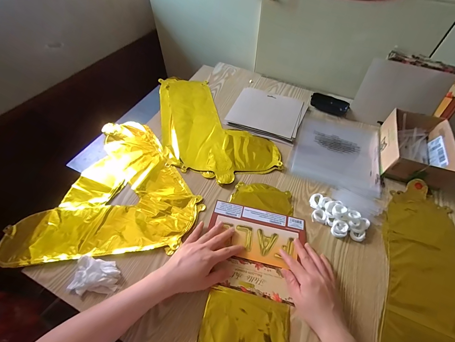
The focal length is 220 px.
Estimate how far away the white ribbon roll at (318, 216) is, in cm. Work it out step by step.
Edges: (320, 209), (320, 223)
True size: about 3.0 cm
Size in the image = 223 - 209 = 14 px
Distance = focal length * true size / size in the image = 220 * 3.0 / 14 = 47.1 cm
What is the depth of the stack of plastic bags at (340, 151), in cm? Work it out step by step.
Edges: (292, 157), (380, 177)
True size: about 24.0 cm
Size in the image = sqrt((380 - 292)^2 + (177 - 157)^2) = 90 px
Distance = focal length * true size / size in the image = 220 * 24.0 / 90 = 58.7 cm
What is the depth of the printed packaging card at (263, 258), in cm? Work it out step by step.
Edges: (210, 220), (305, 241)
True size: about 19.1 cm
Size in the image = sqrt((305 - 210)^2 + (241 - 220)^2) = 97 px
Distance = focal length * true size / size in the image = 220 * 19.1 / 97 = 43.3 cm
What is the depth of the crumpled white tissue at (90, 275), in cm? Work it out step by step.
Edges: (67, 286), (118, 286)
True size: about 8.8 cm
Size in the image = 118 - 67 = 51 px
Distance = focal length * true size / size in the image = 220 * 8.8 / 51 = 38.0 cm
